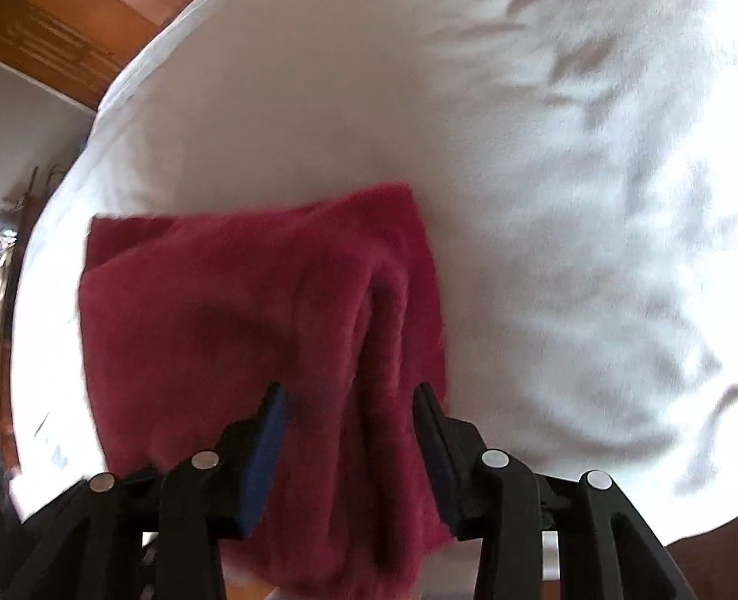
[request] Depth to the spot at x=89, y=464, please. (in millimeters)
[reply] 437 mm
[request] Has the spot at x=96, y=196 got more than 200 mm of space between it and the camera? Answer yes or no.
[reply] yes
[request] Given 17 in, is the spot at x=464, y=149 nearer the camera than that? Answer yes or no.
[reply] yes
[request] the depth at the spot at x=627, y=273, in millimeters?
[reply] 173 mm
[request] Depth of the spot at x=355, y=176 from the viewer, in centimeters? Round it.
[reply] 28 cm
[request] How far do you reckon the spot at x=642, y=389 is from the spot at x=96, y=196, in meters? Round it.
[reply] 0.78 m
